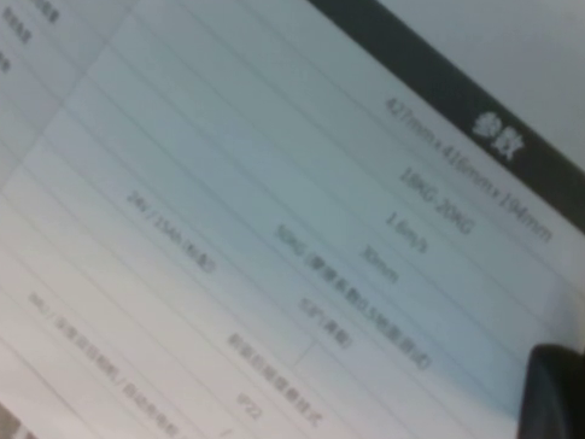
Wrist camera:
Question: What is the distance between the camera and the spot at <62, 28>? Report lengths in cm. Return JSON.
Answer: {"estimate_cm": 14.8}

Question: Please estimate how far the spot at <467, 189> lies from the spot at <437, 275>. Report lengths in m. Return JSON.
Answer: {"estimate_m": 0.016}

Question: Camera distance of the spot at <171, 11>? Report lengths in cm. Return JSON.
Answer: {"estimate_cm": 14.0}

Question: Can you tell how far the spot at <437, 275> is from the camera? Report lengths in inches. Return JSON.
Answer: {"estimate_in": 5.0}

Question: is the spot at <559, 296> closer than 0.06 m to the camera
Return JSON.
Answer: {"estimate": false}

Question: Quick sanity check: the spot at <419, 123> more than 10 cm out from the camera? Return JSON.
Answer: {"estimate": true}

